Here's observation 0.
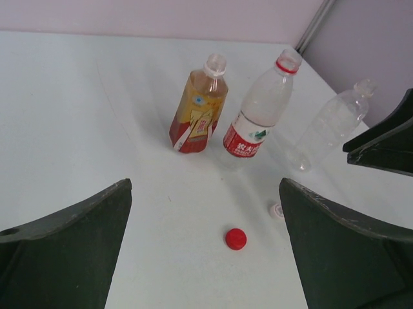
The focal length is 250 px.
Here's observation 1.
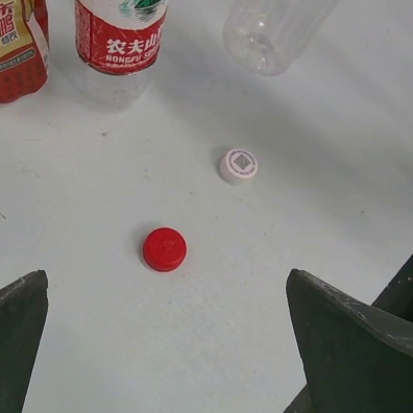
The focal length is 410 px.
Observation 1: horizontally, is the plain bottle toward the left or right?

right

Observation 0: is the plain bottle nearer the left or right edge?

right

